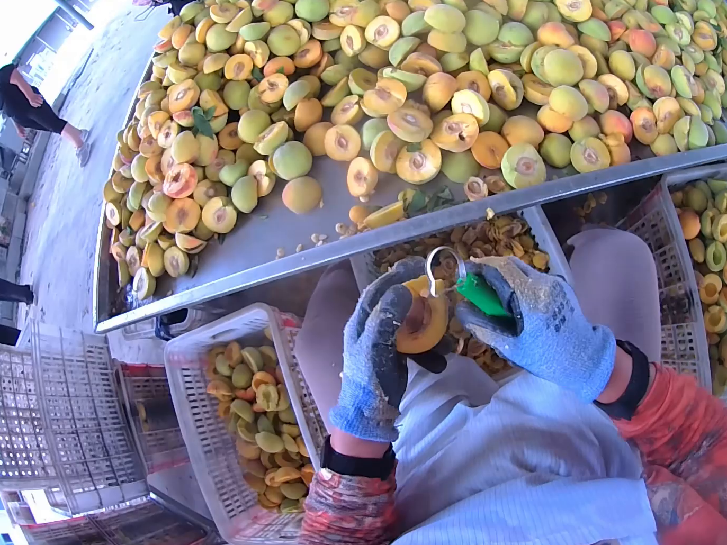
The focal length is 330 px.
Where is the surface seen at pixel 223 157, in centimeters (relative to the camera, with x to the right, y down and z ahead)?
(-26.9, -21.5, 54.8)

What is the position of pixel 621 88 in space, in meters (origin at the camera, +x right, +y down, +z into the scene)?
(0.409, -0.301, 0.335)

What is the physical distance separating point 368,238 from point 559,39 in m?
0.452

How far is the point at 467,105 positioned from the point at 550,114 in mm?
128

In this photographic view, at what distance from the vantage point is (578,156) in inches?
14.20

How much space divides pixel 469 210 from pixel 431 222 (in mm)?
49

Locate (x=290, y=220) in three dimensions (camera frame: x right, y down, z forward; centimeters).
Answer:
(-11.7, -8.3, 50.8)

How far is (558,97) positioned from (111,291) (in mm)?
1006

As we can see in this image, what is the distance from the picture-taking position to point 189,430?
646mm

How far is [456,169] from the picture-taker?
420mm

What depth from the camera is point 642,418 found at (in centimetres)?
17.1

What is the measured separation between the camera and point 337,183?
49.4 centimetres

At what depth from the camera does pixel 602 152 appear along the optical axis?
348mm

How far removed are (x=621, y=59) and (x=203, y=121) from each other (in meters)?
0.764

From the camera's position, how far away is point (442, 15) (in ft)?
1.211

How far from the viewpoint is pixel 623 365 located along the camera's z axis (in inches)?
7.32

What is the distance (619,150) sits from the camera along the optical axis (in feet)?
1.113
